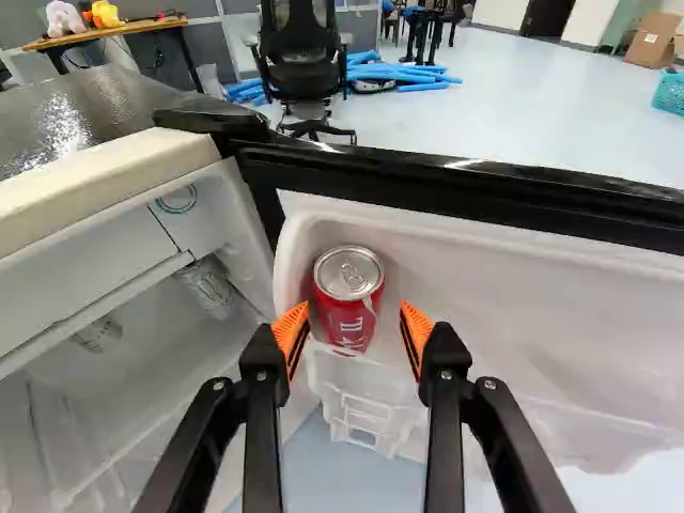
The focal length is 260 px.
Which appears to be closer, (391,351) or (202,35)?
(391,351)

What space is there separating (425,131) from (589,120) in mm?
1598

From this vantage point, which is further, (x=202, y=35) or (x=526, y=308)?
(x=202, y=35)

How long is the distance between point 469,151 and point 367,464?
1988 mm

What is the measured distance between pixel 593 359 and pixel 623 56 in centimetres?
713.2

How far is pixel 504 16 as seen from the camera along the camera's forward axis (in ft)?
17.358

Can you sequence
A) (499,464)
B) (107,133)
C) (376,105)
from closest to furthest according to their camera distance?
(499,464)
(107,133)
(376,105)

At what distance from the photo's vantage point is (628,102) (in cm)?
264.0

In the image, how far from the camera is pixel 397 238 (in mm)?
196

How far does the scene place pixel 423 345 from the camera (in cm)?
14.2

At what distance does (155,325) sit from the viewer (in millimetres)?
542

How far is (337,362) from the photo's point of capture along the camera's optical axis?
11.67 inches

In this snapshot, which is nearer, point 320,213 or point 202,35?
point 320,213

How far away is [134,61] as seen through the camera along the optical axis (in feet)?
6.981

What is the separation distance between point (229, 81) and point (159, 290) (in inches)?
114.47

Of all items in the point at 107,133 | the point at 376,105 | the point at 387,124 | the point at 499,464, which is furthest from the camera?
the point at 376,105

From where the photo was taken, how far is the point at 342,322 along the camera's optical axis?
199mm

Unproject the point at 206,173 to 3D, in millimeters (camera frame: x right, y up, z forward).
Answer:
(-113, 72, 198)

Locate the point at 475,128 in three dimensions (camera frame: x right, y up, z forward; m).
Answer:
(1.025, 1.150, 2.137)

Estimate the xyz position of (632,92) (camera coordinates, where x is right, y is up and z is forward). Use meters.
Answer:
(3.292, 2.044, 2.865)

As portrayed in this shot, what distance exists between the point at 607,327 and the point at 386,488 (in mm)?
691

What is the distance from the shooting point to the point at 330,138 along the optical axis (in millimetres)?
2020

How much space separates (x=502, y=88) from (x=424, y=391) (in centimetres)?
379.8
